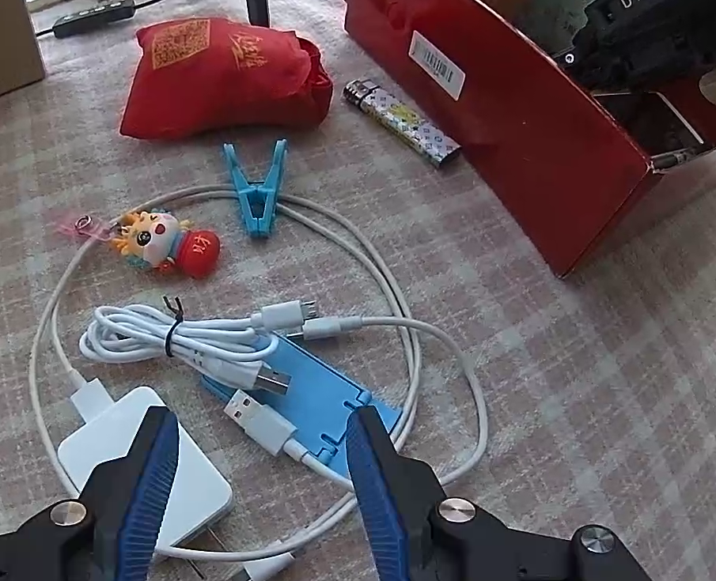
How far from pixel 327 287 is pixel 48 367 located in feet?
0.431

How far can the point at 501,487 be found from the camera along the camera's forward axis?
190 millimetres

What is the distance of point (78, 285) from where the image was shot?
199mm

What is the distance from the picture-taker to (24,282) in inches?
7.64

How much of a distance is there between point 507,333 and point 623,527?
0.377 feet

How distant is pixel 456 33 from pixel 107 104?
218 mm

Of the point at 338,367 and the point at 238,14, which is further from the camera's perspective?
the point at 238,14

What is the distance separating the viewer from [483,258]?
249 millimetres

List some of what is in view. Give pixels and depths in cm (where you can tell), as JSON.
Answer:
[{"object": "flat blue plastic stand", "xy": [319, 396], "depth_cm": 19.1}, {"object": "white charger block", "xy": [184, 491]}, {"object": "long white cable", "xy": [414, 341]}]

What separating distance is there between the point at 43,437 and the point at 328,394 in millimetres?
113

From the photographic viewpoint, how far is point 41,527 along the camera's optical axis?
63 millimetres

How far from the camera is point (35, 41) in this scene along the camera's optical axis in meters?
0.248

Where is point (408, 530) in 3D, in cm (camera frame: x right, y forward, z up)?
(1.0, 7.5, -4.0)

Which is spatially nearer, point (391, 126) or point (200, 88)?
point (200, 88)

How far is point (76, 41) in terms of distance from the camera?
0.979ft

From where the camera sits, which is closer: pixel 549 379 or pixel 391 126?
pixel 549 379

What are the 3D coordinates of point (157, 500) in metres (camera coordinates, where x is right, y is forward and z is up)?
(-0.042, 0.092, -0.046)

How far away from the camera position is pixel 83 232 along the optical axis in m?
0.209
